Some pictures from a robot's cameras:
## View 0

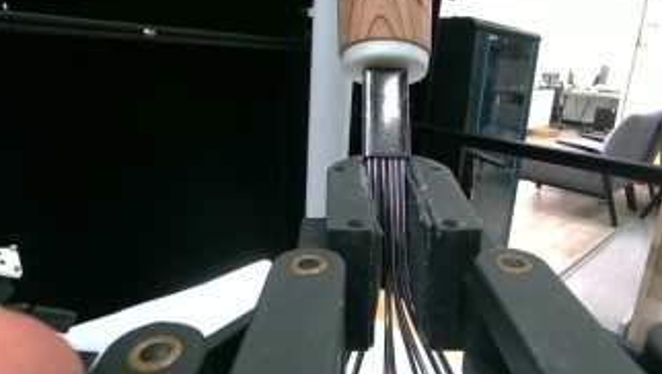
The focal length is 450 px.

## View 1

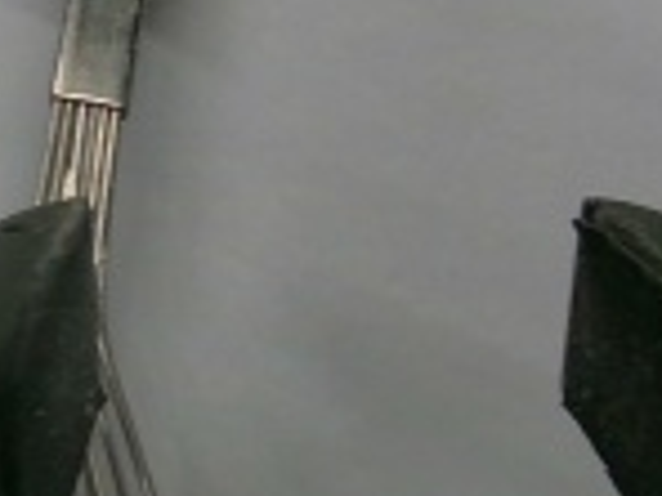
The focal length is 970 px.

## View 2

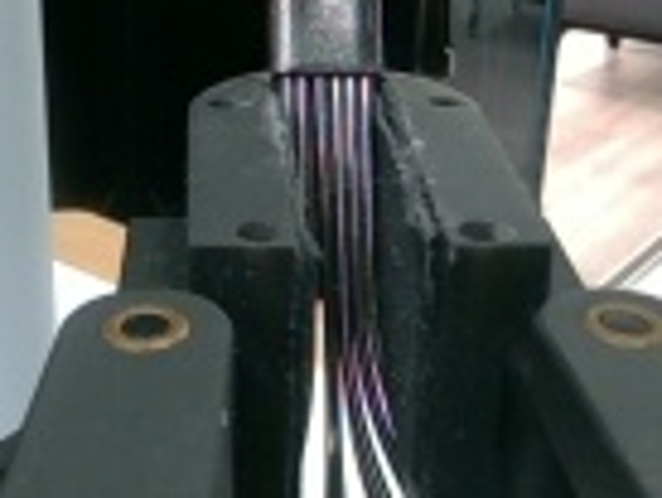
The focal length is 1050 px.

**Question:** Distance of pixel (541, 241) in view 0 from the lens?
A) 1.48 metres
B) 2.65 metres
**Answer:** B) 2.65 metres

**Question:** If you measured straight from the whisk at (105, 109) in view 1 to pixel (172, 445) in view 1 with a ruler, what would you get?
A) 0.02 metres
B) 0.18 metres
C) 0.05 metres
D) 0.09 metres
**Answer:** C) 0.05 metres

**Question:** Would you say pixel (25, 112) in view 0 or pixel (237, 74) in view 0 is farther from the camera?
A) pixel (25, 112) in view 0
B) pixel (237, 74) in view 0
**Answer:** B) pixel (237, 74) in view 0

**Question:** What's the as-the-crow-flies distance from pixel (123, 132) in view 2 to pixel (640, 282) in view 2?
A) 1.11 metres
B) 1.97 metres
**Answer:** A) 1.11 metres

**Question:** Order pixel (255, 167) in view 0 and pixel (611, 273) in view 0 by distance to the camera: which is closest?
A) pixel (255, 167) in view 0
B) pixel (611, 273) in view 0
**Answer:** A) pixel (255, 167) in view 0

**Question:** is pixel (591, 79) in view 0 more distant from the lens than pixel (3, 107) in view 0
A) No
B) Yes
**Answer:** B) Yes

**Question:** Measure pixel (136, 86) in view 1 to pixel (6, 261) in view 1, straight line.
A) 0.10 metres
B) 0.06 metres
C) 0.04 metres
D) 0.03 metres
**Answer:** B) 0.06 metres

